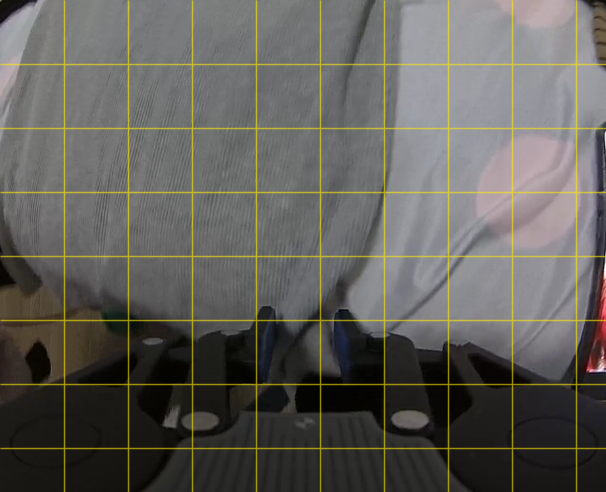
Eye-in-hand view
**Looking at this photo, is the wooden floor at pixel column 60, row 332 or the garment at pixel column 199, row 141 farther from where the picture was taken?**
The wooden floor

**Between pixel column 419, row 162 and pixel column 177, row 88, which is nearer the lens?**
Pixel column 419, row 162

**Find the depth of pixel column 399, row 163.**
0.167 m

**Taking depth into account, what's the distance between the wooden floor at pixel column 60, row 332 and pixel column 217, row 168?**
0.940 m

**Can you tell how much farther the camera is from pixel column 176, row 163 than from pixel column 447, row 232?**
0.026 m

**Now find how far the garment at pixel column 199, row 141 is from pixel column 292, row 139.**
0.053 m

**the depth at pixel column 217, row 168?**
0.182 m

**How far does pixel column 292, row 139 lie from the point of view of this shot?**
0.175 m

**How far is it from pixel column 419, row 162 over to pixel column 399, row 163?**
0.010 m

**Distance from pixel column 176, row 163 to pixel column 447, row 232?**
0.146 m

